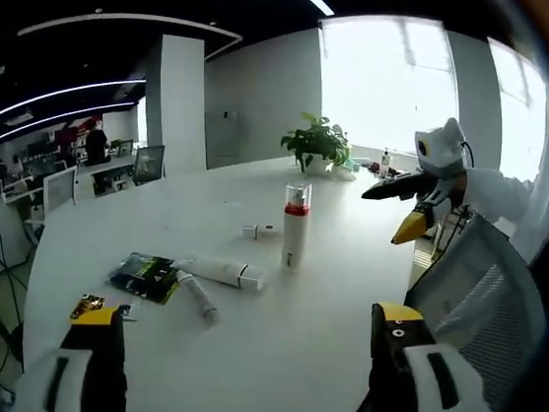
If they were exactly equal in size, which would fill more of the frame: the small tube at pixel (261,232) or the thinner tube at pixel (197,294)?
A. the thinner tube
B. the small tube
A. the thinner tube
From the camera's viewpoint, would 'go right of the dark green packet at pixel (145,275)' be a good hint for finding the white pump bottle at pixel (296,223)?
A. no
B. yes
B. yes
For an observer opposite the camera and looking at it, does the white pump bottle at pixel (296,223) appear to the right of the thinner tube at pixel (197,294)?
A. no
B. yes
A. no
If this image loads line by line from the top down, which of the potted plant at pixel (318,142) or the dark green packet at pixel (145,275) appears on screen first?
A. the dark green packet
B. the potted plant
B. the potted plant
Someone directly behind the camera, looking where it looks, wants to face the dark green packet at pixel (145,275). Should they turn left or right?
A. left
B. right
A. left
